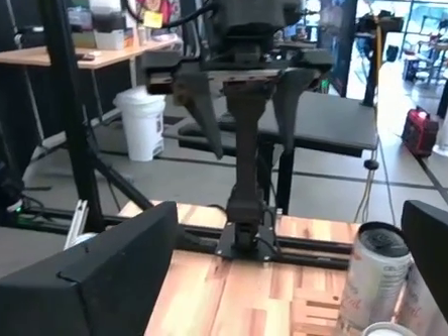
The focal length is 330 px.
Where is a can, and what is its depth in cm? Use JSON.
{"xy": [380, 256], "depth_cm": 31.6}
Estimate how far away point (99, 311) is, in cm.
6.4
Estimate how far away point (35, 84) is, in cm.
273.5
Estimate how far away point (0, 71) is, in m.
2.327
